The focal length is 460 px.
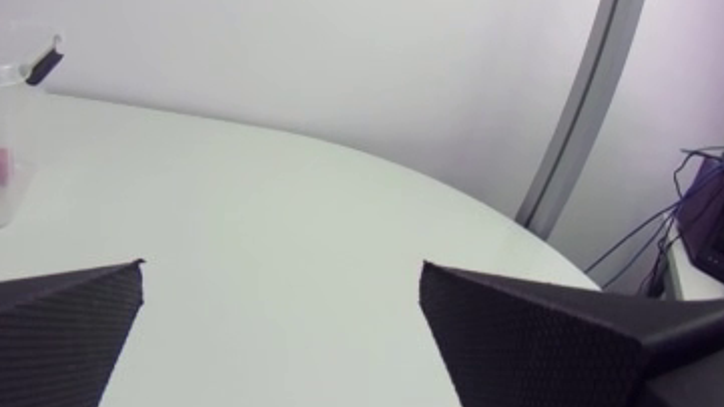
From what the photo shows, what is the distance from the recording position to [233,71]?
72.0cm

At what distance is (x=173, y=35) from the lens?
2.172 ft

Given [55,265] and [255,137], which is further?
[255,137]

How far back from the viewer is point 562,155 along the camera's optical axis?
684mm

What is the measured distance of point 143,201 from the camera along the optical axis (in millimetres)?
479

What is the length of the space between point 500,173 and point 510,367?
0.941 meters

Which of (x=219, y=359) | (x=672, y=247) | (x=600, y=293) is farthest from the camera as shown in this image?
(x=672, y=247)

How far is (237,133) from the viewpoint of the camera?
0.715 metres

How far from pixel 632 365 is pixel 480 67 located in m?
0.848

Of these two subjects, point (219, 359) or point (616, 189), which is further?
point (616, 189)

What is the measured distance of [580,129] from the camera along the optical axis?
2.137ft

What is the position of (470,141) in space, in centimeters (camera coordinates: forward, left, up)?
(90.6, -22.2, 12.2)

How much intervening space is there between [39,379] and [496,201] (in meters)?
1.017

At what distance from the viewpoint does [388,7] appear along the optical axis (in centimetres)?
72.5

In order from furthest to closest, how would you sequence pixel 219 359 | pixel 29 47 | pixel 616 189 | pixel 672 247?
pixel 616 189, pixel 672 247, pixel 29 47, pixel 219 359

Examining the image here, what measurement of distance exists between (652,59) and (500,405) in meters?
1.113

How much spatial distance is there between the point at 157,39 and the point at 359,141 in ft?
1.339

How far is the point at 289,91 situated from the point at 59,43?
0.430 metres

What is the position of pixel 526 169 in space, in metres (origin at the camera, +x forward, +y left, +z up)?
(0.980, -0.372, 0.069)

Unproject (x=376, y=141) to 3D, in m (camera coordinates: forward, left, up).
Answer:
(0.855, -0.027, 0.116)

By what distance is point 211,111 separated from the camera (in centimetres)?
74.9

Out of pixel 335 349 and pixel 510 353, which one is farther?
pixel 335 349

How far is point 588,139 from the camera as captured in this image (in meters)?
0.652
